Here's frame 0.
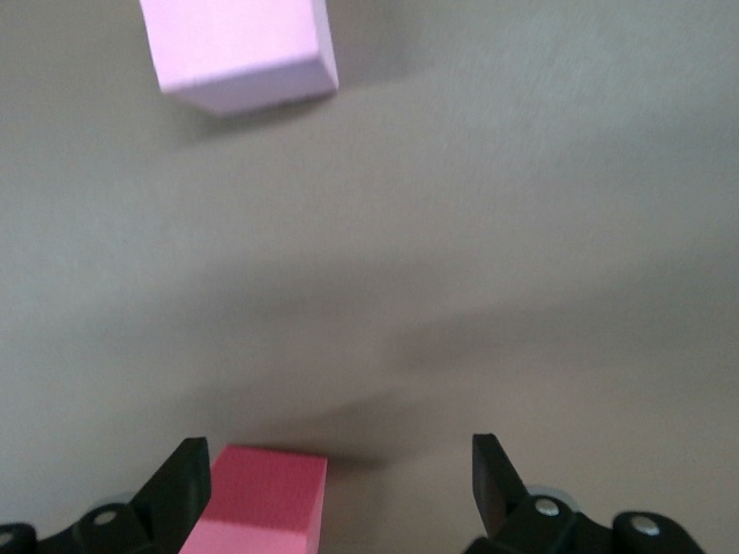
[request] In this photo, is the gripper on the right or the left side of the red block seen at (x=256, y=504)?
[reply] right
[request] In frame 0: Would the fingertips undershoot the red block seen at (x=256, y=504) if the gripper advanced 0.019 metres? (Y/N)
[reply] Y.
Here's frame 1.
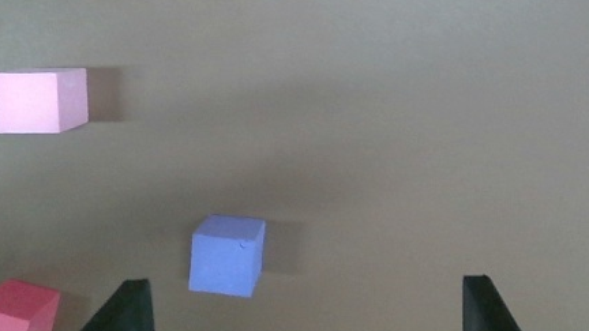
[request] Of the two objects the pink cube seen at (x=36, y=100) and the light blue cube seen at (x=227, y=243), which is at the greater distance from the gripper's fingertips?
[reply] pink cube
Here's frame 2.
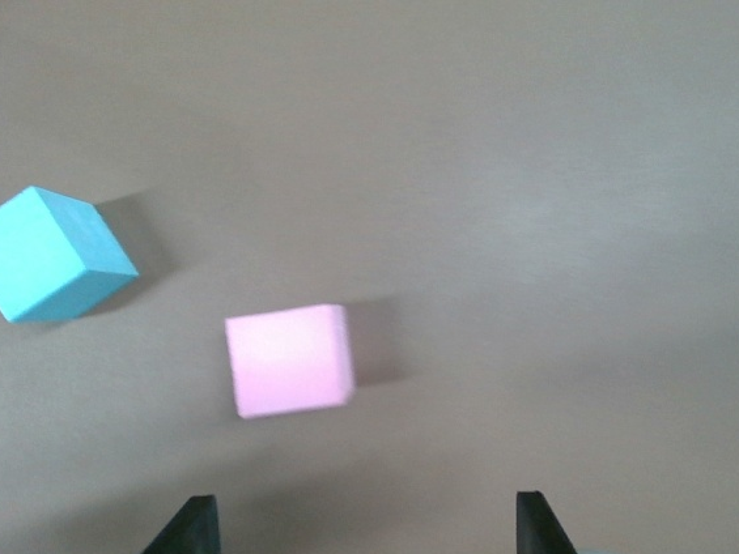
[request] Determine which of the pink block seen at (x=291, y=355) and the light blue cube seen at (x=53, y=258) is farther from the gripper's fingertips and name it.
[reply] light blue cube
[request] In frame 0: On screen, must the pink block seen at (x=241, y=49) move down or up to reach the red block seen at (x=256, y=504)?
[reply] down
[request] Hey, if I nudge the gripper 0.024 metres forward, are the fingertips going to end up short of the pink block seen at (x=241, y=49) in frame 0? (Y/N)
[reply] N.
